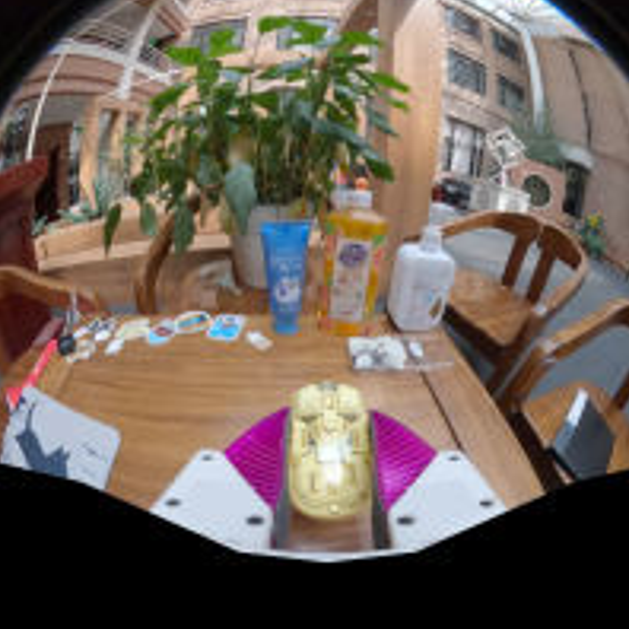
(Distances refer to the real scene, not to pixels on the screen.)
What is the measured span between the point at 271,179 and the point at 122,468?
763 millimetres

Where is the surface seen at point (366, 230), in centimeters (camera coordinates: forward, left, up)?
(32.8, -6.4, 10.4)

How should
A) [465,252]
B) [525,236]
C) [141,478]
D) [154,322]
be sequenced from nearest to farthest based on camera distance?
[141,478]
[154,322]
[525,236]
[465,252]

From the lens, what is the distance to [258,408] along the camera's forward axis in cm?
28.9

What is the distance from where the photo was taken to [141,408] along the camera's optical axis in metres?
0.26

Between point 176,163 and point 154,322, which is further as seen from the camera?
point 176,163

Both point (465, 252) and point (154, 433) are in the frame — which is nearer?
point (154, 433)

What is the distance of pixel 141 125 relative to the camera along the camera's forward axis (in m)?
4.14

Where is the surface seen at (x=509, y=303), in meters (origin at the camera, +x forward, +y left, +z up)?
(0.913, -0.780, 0.042)

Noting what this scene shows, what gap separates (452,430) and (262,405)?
8.49 inches

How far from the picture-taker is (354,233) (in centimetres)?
33.0

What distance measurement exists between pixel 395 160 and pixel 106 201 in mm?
2699

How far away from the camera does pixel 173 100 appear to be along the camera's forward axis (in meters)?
0.57

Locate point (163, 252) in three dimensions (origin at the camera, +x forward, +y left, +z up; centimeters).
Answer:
(77.5, 48.2, 19.4)

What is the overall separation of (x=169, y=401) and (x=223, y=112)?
65.5 centimetres

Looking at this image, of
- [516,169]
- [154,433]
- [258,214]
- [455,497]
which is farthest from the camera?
[516,169]

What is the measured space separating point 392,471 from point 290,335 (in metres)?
0.33

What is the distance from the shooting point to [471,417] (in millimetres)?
274

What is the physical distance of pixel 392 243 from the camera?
1472mm

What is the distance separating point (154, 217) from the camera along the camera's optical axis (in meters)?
0.81

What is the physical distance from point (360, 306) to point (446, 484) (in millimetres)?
315

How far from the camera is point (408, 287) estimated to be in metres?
0.38

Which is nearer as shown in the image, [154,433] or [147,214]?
[154,433]
